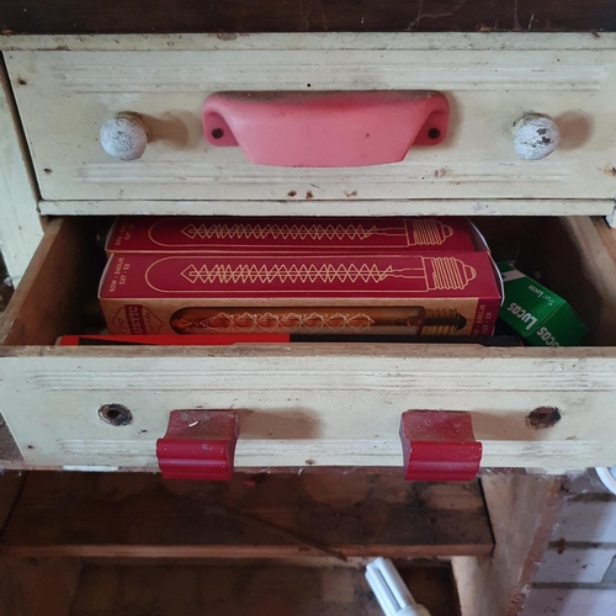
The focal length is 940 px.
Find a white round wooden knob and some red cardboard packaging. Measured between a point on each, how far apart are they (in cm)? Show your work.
White round wooden knob: pixel (535, 137), depth ~ 49.0 cm
Red cardboard packaging: pixel (302, 292), depth ~ 54.2 cm
Gap across the image ~ 14.6 cm
Depth gap = 54.2 - 49.0 = 5.2 cm
Total distance = sqrt(gap across the image**2 + depth gap**2) = sqrt(14.6**2 + 5.2**2) = 15.5 cm
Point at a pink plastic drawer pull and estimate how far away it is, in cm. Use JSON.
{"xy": [324, 126], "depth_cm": 48.6}
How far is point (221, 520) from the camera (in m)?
0.753
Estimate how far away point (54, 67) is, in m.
0.490
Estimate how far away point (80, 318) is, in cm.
58.1
